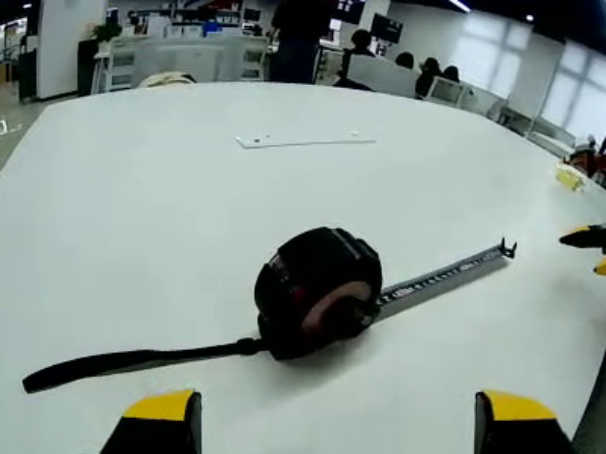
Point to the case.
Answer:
318,292
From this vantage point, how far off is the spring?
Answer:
I can't tell, because I don't see any spring.
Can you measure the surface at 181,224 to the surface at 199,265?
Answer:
I'd say 0.068m.
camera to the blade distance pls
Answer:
0.306m or so.
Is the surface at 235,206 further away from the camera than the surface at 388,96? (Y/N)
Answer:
N
